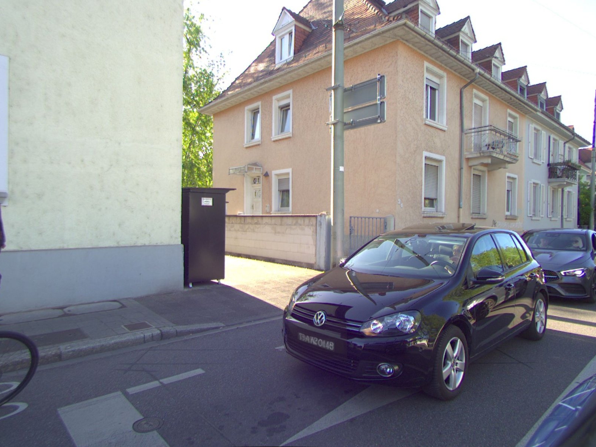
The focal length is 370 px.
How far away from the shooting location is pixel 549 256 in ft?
25.5

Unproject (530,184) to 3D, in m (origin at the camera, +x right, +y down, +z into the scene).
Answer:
(13.03, -2.12, 21.69)

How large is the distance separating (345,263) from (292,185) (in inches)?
453

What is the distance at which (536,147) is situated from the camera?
22.1 meters

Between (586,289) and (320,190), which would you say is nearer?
(586,289)

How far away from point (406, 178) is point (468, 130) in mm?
5217

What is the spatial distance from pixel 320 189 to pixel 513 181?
1188 centimetres

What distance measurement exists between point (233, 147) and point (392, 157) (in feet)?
31.3

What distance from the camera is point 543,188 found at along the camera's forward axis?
23.4m

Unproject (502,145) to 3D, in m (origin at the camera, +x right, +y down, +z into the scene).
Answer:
(8.41, -3.12, 15.86)

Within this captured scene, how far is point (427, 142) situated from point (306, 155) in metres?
4.60

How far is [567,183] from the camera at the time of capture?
26.0 metres

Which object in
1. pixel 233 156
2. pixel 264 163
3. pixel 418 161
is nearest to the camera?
pixel 418 161

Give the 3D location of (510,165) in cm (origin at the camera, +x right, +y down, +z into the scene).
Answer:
(1063, -280, 1934)

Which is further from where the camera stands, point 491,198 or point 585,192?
point 585,192

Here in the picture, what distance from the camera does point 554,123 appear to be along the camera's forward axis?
2400 centimetres

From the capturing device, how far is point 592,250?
26.1ft

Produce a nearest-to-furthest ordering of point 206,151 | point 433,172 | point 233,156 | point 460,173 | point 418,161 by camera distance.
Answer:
1. point 418,161
2. point 433,172
3. point 460,173
4. point 233,156
5. point 206,151

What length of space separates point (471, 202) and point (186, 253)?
13212 millimetres

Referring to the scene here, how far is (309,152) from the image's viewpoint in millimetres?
15187

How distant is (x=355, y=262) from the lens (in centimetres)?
486

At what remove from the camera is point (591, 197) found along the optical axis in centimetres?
3436

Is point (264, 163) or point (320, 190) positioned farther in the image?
point (264, 163)
